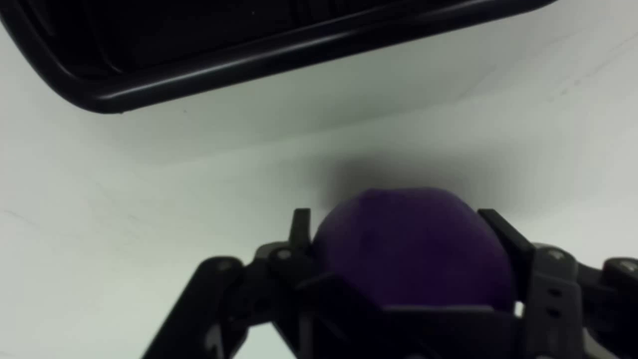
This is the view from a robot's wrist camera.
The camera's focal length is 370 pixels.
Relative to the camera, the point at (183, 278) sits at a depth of 214 mm.
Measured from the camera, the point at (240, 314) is 112 mm away.
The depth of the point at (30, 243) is 220 mm.
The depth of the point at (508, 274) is 119 mm.
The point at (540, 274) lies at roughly 101 mm from the camera.
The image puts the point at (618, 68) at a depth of 157 mm.
